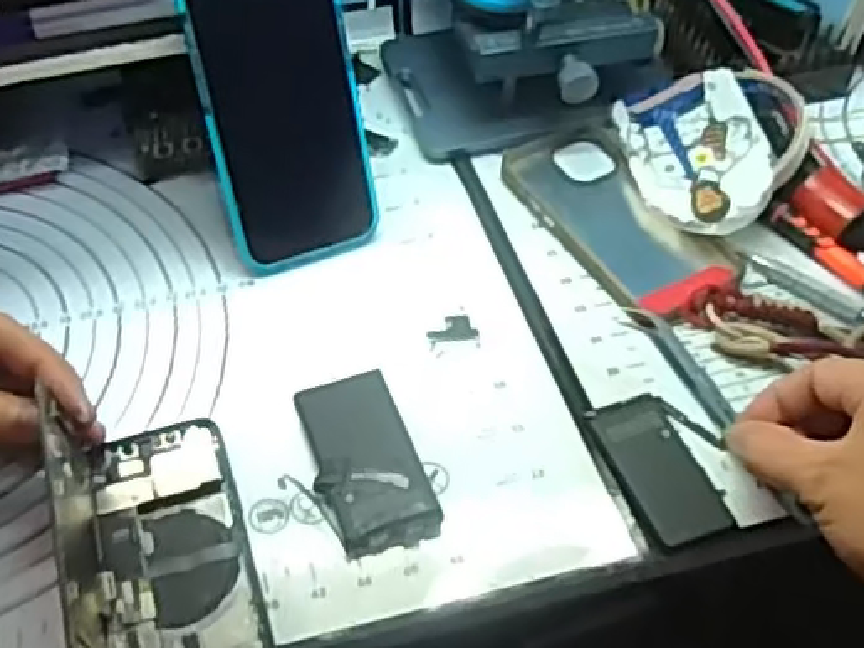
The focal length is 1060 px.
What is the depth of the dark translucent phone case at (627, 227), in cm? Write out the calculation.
Opposite edges: (537, 139), (693, 299)
Physical span ≈ 11.8 cm
Span in the image = √((693 − 537)² + (299 − 139)²) = 223 px
Distance = focal length × physical span / span in the image = 1060 × 11.8 / 223 = 56.1 cm
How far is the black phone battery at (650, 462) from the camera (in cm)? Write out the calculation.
Opposite edges: (633, 398), (708, 537)
Physical span ≈ 7.0 cm
Span in the image = √((708 − 633)² + (537 − 398)²) = 158 px
Distance = focal length × physical span / span in the image = 1060 × 7.0 / 158 = 47.0 cm
